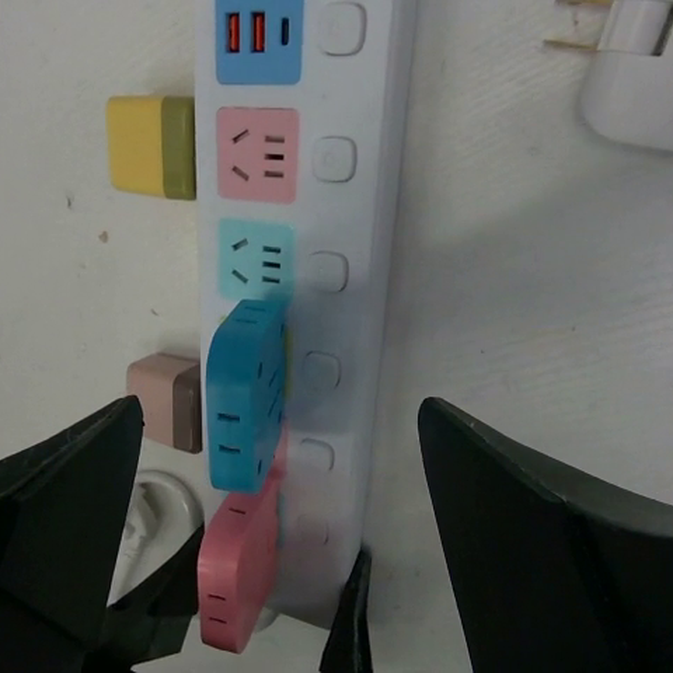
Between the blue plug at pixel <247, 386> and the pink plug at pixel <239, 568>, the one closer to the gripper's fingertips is the blue plug.
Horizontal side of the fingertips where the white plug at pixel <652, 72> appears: right
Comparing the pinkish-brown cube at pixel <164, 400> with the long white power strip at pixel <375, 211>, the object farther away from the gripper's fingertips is the pinkish-brown cube.
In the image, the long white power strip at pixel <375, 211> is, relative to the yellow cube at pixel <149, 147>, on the right.
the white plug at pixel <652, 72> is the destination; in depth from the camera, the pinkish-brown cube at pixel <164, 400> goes closer
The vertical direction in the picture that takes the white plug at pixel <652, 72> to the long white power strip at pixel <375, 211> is down.
